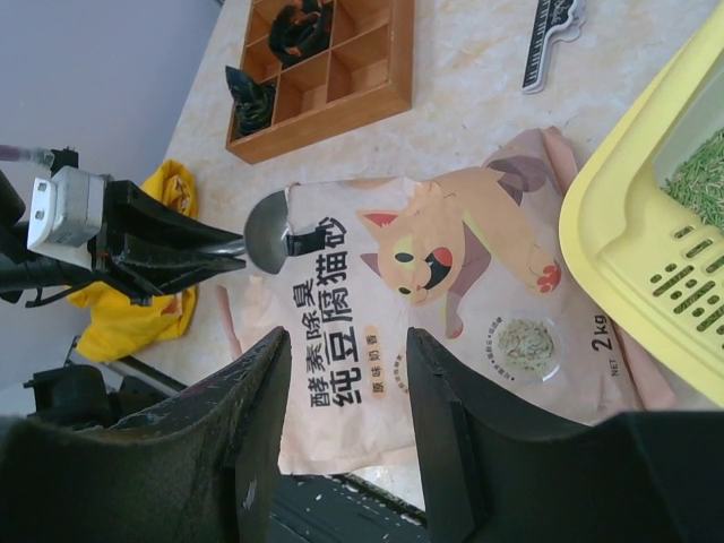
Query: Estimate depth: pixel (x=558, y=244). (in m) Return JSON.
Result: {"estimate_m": 0.314}
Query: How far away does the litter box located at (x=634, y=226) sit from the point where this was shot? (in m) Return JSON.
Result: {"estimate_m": 0.253}
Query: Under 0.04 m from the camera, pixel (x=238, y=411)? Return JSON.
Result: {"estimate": false}
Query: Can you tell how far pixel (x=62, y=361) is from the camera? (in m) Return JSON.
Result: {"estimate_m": 0.778}
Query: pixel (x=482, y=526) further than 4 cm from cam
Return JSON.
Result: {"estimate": true}
